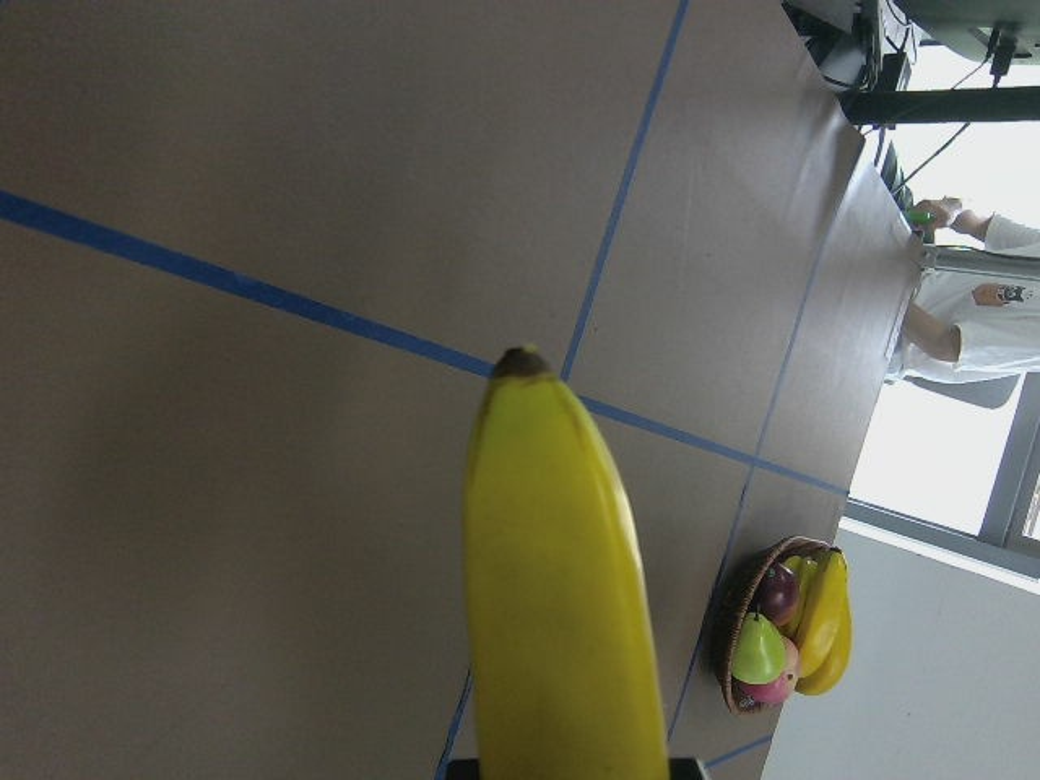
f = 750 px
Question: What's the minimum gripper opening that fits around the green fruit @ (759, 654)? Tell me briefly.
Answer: I'd put it at 59 millimetres.

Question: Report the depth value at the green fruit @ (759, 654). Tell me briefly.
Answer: Looks like 836 millimetres.

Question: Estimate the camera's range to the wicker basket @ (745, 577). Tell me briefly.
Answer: 879 millimetres from the camera.

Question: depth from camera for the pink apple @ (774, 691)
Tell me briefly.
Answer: Around 890 millimetres.

